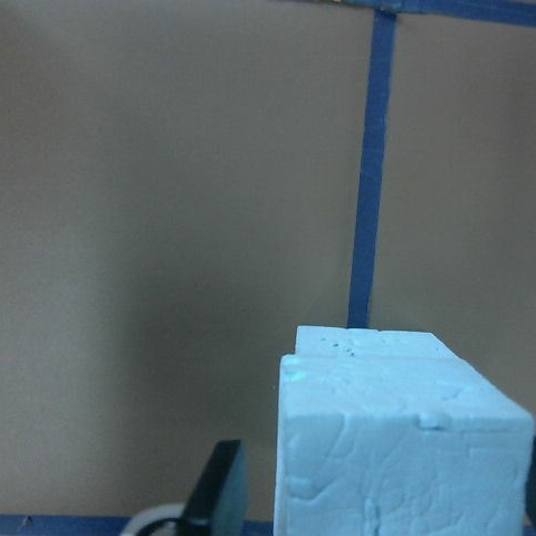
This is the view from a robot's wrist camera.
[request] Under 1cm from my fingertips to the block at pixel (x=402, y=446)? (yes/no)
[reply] no
